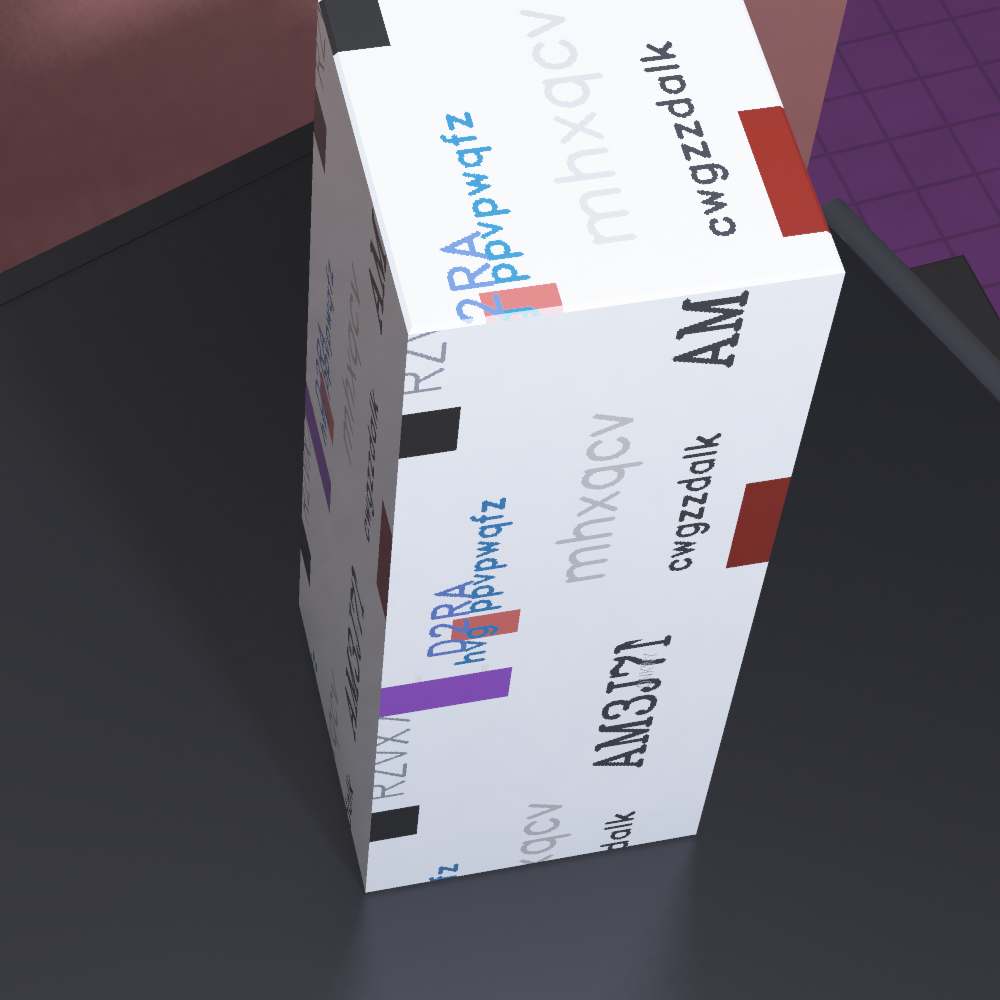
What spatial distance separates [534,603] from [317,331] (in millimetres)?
69

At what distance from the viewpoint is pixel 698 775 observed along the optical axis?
0.611 metres

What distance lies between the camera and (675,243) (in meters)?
0.478

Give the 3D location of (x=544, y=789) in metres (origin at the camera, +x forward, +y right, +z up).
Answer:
(0.601, 0.009, -0.058)

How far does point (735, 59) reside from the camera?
1.644 feet

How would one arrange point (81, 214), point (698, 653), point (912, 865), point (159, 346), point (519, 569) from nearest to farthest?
point (519, 569), point (698, 653), point (912, 865), point (159, 346), point (81, 214)

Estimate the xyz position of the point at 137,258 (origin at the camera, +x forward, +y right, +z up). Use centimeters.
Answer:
(71.1, -8.6, 5.7)

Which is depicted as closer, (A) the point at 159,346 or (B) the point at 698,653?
(B) the point at 698,653

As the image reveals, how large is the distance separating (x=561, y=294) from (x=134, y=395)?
23.7 centimetres

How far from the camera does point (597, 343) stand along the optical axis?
478 millimetres

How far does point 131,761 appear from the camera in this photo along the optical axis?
0.635m

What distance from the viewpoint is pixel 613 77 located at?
0.497m

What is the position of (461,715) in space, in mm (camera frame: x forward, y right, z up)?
(568, -7, -41)

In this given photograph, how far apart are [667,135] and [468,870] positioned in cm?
19.3

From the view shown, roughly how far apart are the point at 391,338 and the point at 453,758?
126 mm

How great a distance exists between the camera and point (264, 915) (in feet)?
2.024

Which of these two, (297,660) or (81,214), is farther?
(81,214)

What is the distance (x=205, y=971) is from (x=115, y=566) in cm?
10.0

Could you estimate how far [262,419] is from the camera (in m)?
0.687

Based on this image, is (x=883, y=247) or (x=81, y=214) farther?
(x=81, y=214)

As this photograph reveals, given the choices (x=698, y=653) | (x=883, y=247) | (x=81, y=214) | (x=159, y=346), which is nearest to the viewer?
(x=698, y=653)

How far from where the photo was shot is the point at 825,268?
477 millimetres

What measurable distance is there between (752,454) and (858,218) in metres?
0.294
